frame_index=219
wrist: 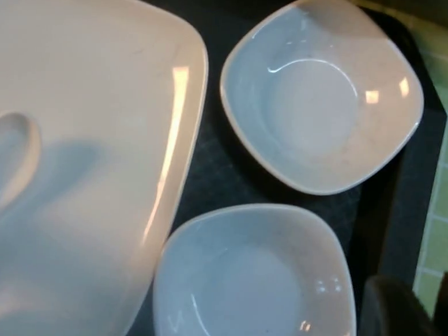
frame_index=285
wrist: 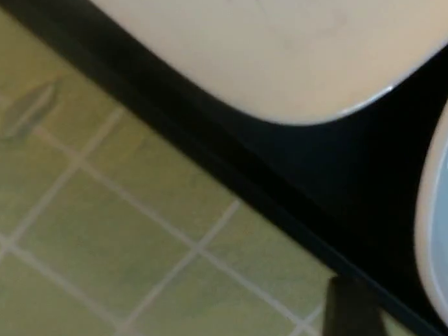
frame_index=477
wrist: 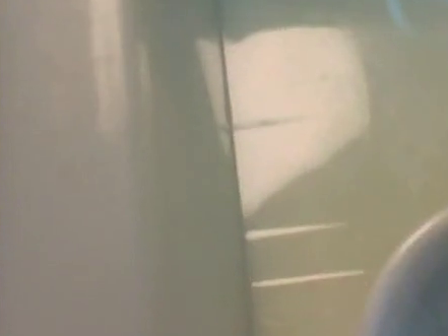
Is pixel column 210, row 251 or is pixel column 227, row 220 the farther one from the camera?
pixel column 227, row 220

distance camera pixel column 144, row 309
roughly 188 mm

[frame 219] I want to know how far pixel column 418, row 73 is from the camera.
roughly 375 mm

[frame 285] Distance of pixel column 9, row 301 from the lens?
roughly 208 mm

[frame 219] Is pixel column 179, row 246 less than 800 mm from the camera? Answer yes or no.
yes

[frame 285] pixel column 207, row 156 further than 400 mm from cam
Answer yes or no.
no

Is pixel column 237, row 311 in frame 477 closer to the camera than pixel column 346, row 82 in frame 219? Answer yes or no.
yes

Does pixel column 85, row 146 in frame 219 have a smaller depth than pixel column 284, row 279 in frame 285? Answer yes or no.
no

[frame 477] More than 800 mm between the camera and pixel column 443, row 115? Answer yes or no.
no

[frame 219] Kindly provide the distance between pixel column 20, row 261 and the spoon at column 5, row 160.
roughly 66 mm

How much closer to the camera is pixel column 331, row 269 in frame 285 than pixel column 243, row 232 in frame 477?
147 mm

